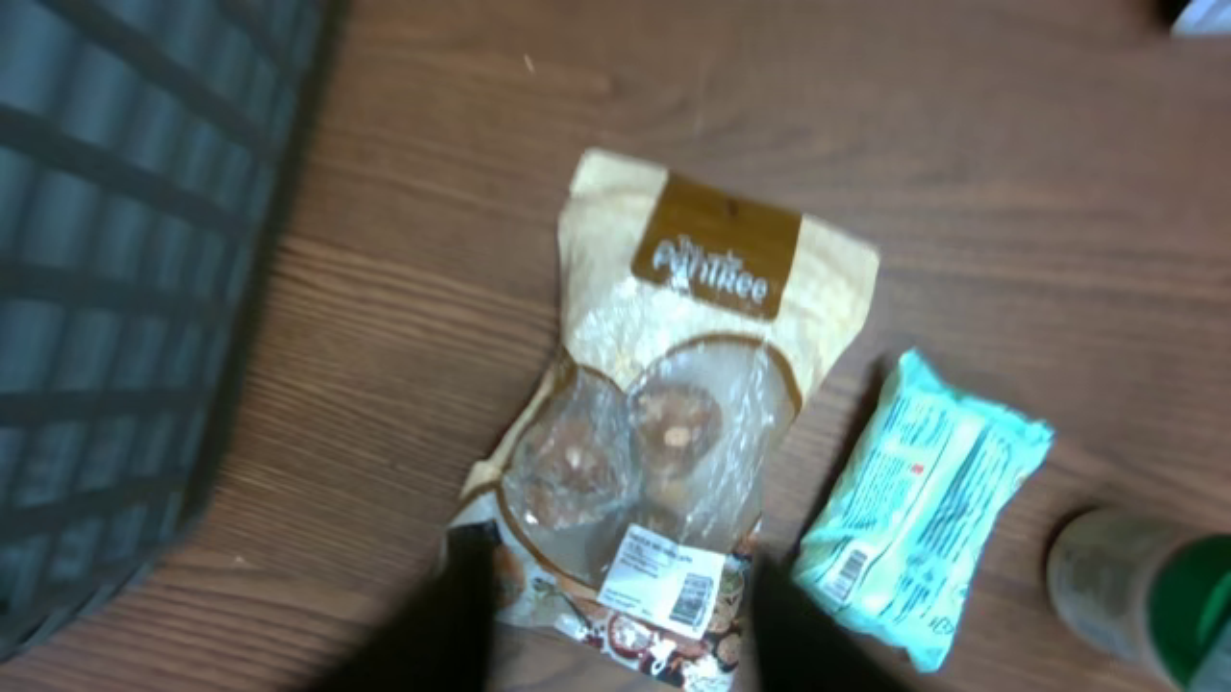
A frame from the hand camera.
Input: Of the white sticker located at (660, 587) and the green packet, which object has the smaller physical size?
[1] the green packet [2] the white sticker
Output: [2] the white sticker
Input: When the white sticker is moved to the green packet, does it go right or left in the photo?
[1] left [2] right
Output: [2] right
